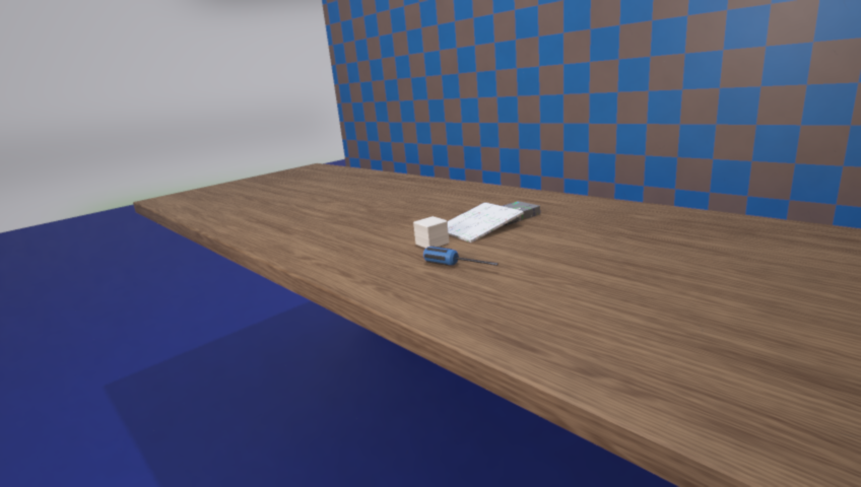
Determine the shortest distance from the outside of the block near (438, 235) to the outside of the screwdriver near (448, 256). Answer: ~3.8cm
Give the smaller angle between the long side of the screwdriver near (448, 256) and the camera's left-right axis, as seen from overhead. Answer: ~34°
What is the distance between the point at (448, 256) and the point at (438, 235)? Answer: ~8.6cm
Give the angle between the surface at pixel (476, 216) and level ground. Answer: ~9°
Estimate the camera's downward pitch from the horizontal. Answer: ~19°
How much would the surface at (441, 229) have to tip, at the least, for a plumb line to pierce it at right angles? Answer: ~90°
